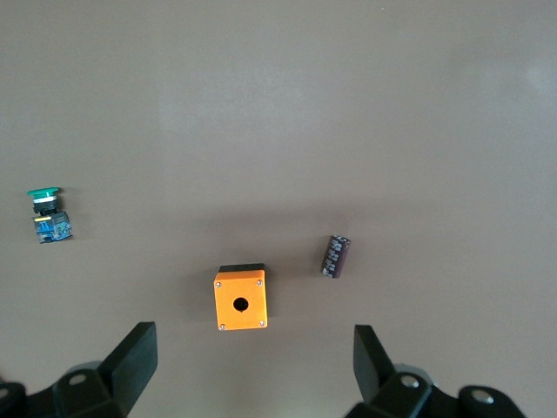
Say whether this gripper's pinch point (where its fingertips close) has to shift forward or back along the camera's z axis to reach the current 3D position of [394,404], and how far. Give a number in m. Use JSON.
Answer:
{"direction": "back", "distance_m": 0.069}

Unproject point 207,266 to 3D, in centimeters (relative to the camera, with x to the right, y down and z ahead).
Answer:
(-11.7, 8.9, 53.7)

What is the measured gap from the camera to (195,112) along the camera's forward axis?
1.611 ft

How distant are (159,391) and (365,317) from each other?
37.6 centimetres

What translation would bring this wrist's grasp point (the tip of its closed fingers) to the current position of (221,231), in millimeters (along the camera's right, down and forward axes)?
(-82, -27, 363)

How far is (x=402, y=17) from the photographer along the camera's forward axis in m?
0.477

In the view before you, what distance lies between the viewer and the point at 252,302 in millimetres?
485

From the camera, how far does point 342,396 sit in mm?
592

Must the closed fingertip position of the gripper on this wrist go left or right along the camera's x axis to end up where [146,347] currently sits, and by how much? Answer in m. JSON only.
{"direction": "left", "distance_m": 0.045}

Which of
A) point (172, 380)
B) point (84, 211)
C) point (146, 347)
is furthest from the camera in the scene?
point (172, 380)

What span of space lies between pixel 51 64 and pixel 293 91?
34.4 centimetres

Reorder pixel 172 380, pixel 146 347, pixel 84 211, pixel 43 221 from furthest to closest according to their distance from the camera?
pixel 172 380 → pixel 84 211 → pixel 43 221 → pixel 146 347

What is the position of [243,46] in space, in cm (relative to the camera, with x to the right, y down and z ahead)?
(-5.3, -23.3, 47.6)

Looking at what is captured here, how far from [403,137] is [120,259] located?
0.478m

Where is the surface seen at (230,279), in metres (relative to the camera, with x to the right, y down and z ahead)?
(-0.072, 0.099, 0.479)

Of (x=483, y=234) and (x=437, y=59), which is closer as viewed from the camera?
(x=437, y=59)

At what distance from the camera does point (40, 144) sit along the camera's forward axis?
491mm

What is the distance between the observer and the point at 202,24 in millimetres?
469

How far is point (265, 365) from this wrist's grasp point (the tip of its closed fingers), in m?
0.459

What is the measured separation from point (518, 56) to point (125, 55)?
571 millimetres

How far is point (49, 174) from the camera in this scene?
1.641 ft

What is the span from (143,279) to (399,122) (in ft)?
1.535

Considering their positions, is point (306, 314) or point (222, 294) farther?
point (306, 314)

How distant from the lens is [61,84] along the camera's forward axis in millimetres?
476

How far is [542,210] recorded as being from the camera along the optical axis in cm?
54.0

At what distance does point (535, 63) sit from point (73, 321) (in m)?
0.824
